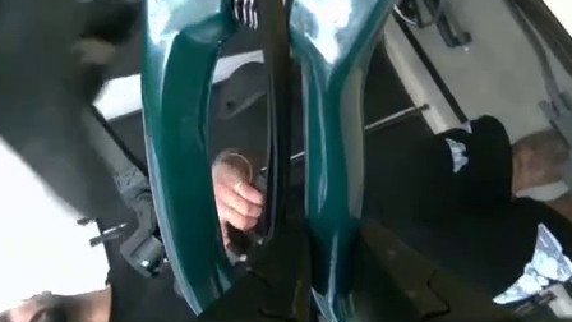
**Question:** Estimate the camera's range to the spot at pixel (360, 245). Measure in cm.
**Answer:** ~8.7 cm

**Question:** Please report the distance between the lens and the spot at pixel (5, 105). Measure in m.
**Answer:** ~0.129 m

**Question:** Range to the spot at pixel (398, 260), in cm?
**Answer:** ~7.7 cm

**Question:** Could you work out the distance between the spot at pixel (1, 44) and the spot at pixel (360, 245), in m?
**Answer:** ~0.127 m

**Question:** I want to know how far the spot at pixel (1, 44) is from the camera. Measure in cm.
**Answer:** ~13.2 cm

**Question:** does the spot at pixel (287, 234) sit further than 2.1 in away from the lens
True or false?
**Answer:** true

